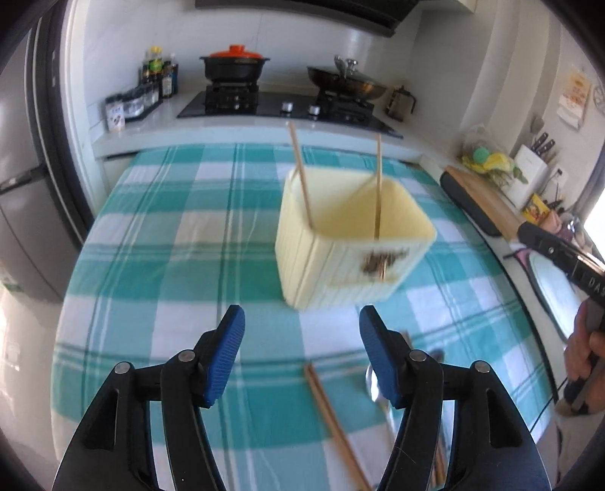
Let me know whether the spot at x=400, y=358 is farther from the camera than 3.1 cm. Yes.
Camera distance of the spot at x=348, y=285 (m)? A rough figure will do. 0.25 m.
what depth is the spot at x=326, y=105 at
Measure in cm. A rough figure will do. 76 cm.
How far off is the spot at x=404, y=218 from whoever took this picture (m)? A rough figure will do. 0.28 m.
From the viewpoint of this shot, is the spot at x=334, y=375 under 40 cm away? Yes.
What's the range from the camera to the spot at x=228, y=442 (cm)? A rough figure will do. 16 cm.
